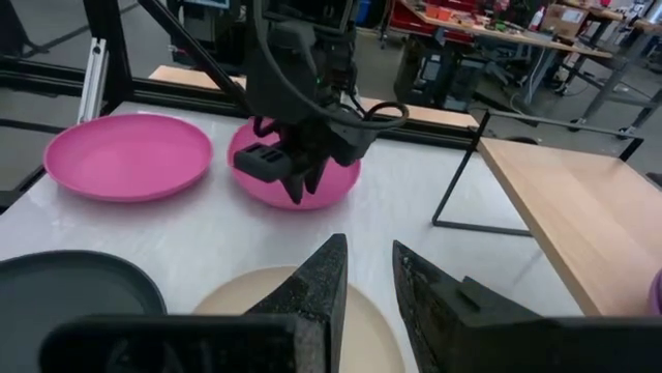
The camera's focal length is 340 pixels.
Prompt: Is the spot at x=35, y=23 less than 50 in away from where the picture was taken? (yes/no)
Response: No

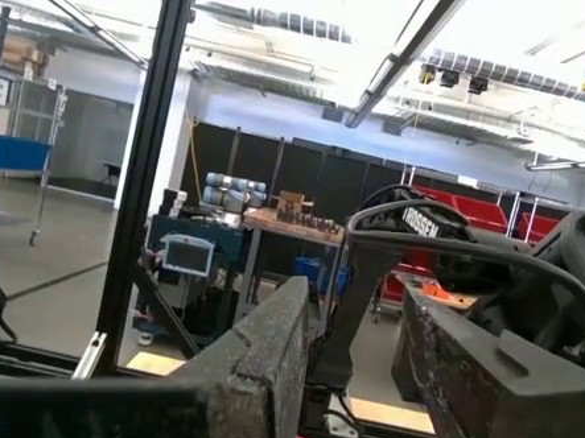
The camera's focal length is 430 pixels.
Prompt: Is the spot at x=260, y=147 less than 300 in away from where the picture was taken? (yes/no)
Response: Yes

